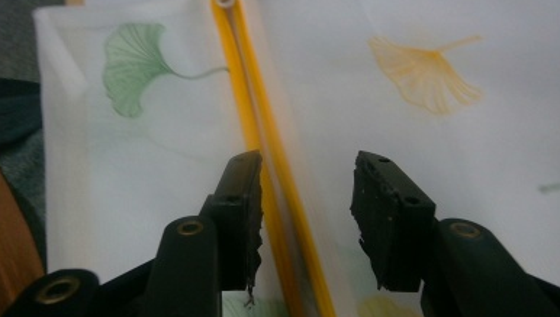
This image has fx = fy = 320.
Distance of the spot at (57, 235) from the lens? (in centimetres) Around 11.9 cm.
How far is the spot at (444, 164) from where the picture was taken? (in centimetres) I'd estimate 13.2 cm.
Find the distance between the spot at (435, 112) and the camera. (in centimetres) I'd estimate 14.7 cm.
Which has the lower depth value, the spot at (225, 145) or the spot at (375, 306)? The spot at (375, 306) is closest.
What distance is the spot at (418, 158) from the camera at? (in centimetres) I'd estimate 13.3 cm.
